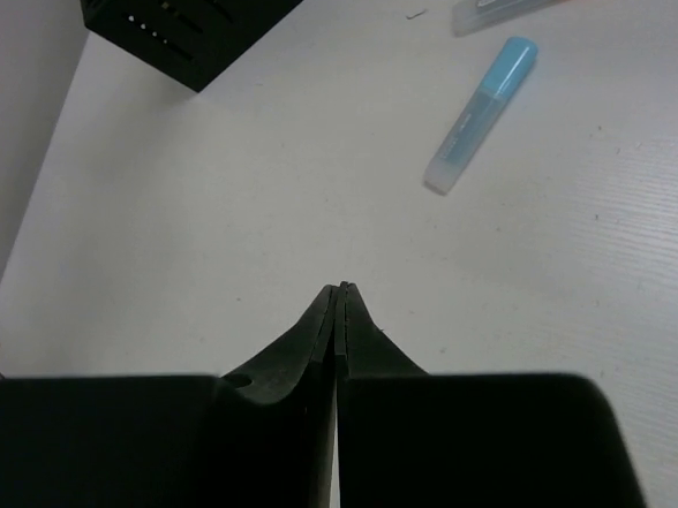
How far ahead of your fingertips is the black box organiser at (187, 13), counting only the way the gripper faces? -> 348 millimeters
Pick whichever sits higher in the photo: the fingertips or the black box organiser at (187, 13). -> the black box organiser at (187, 13)
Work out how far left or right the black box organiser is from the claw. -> 151 millimeters left
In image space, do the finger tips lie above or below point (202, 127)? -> below
